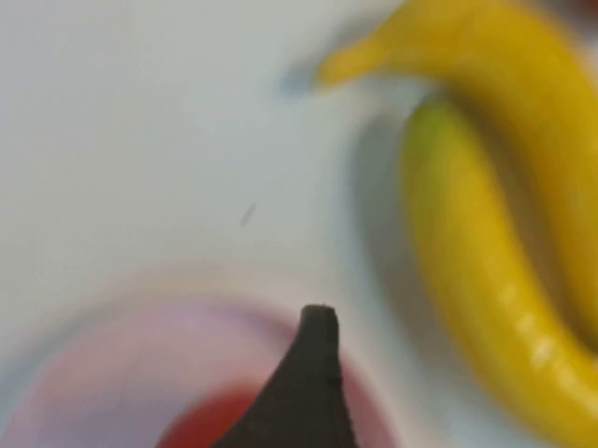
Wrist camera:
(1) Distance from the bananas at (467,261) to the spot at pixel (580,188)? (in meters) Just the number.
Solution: 0.055
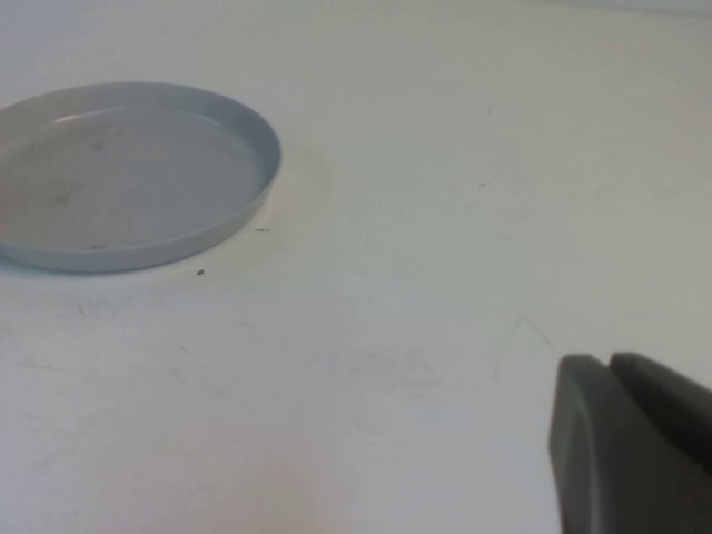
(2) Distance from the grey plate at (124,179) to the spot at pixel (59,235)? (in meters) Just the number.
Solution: 0.058
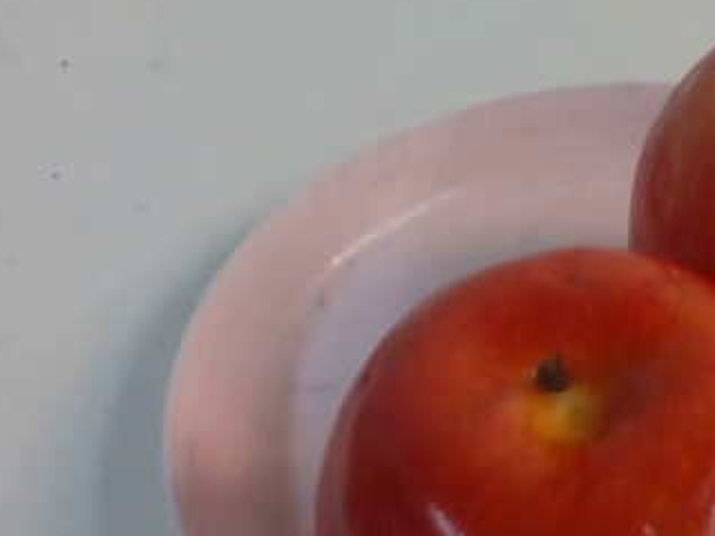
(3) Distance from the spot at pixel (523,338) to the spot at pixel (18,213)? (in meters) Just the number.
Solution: 0.197
